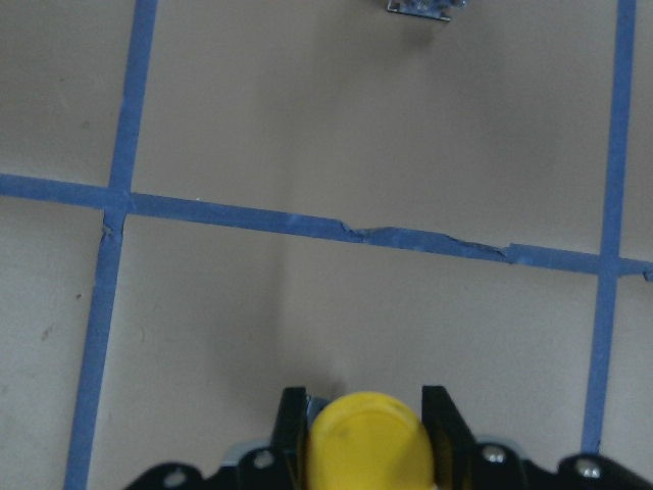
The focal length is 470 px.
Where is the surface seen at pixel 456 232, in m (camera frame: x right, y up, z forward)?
(0.062, 0.006, 0.228)

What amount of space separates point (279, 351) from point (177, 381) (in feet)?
0.16

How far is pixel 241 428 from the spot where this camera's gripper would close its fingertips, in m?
0.08

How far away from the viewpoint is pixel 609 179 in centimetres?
23.5

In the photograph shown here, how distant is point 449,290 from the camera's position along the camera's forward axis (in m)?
0.23

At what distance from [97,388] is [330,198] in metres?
0.14

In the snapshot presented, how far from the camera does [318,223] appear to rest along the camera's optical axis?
22.4cm

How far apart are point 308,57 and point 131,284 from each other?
0.14m

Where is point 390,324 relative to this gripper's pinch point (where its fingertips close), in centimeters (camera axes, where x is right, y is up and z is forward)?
(1.7, 2.0, 6.4)

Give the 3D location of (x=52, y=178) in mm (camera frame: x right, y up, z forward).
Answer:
(-126, 31, 216)

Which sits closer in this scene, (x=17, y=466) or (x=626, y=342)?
(x=17, y=466)

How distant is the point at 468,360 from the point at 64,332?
187mm

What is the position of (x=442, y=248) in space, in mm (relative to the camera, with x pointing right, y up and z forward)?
(54, -2, 228)

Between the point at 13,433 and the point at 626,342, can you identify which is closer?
the point at 13,433

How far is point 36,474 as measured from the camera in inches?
8.31

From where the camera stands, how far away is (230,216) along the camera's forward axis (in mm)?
221

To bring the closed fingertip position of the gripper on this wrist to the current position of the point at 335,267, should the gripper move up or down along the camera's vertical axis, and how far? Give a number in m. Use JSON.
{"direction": "up", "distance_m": 0.047}

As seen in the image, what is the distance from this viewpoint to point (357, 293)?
224 millimetres

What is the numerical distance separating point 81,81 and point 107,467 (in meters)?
0.18

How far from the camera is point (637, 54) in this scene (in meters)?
0.24

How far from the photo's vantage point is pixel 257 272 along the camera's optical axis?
221 mm

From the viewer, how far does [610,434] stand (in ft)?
0.76

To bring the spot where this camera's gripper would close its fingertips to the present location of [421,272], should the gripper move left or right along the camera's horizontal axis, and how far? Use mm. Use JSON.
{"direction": "right", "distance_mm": 33}

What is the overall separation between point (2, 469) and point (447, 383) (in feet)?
0.68
